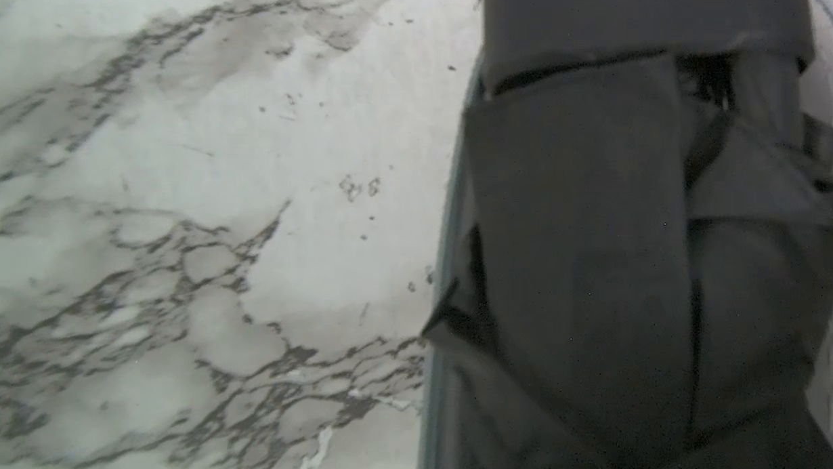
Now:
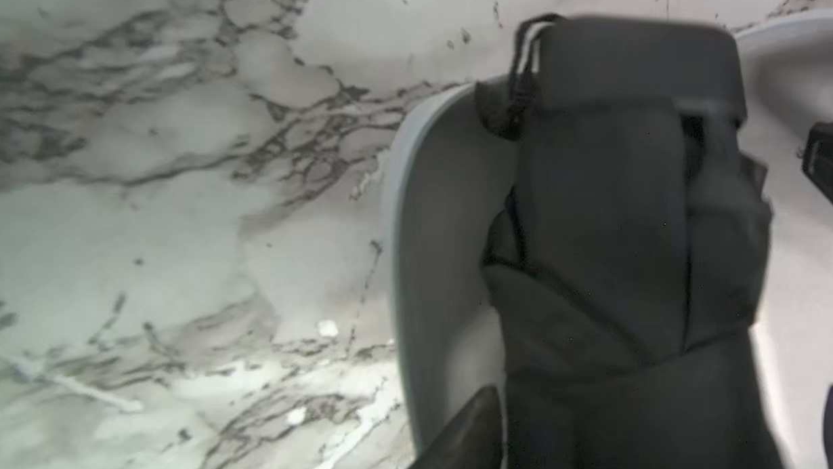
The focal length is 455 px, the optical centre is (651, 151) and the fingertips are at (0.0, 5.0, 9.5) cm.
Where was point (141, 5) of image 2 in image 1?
[112, 266]
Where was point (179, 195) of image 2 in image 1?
out of view
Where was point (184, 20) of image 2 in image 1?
[146, 279]
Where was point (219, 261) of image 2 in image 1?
out of view
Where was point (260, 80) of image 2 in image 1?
[208, 343]
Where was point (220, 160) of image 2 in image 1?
[160, 440]
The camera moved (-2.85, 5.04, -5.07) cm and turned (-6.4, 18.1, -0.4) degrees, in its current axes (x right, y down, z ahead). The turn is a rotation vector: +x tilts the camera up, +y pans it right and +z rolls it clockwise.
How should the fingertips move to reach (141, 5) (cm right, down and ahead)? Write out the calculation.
In image 1: (112, 266)
Lens distortion: small
With the camera's turn undone = (112, 266) rotated by (6.4, -18.1, 0.4) degrees = (-435, 266)
Shift in x = -435 - 141 = -576 px
Pixels from centre = -435 - 651 = -1086 px
Depth = (focal length * move right - pixels from centre * move ahead) / shift = (455 * (-2.85) - (-1086) * (-5.07)) / (-576) = (-1296.75 - 5506.02) / (-576) = -6802.77 / (-576) = 11.8 cm
Right of the camera ~ -13.3 cm
Down from the camera ~ -3.6 cm
From the fingertips = (right, down, depth) - fingertips = (-13.3, -3.6, 11.8) - (0.0, 5.0, 9.5) = (-13.3, -8.6, 2.3) cm
Between the fingers? no
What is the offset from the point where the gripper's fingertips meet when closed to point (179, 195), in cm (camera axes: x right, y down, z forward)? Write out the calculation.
In image 1: out of view, so can't triangulate
Estimated depth ~ 12.0 cm
Right of the camera = (x - centre x) * depth / focal length = (179 - 651) * 12.0 / 455 = -12.4 cm
Down from the camera = (y - centre y) * depth / focal length = (195 - 151) * 12.0 / 455 = 1.2 cm
From the fingertips = (right, down, depth) - fingertips = (-12.4, 1.2, 12.0) - (0.0, 5.0, 9.5) = (-12.4, -3.8, 2.5) cm
Between the fingers? no
